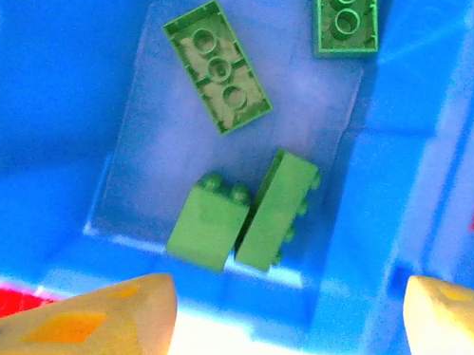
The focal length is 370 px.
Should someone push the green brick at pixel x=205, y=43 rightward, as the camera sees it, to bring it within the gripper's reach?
yes

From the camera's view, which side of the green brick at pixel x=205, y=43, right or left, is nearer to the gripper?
right

